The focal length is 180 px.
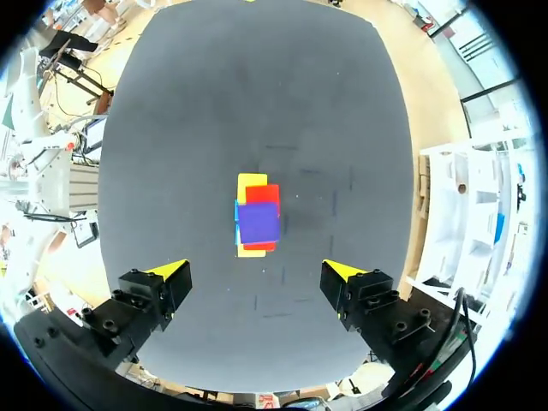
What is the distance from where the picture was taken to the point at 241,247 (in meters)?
0.19

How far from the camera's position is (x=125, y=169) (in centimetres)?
26.5

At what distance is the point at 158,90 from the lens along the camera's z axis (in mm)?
262

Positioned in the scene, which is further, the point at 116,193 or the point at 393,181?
the point at 393,181

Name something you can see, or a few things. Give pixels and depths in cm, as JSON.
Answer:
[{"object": "purple cube", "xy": [259, 221], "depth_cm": 15.6}]

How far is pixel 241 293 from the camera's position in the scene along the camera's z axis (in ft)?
0.94

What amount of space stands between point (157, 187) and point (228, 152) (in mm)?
136

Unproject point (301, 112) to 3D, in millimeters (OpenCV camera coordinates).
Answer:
(67, -149, 279)

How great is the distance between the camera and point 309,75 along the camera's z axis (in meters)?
0.28

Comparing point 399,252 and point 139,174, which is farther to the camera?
point 399,252

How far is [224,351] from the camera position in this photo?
0.29 meters

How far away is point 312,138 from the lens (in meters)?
0.28

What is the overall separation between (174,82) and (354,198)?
400 mm

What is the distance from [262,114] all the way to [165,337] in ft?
1.68

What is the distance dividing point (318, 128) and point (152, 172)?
292 mm

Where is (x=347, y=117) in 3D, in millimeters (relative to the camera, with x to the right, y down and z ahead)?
(156, -151, 283)

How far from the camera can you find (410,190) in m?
0.30
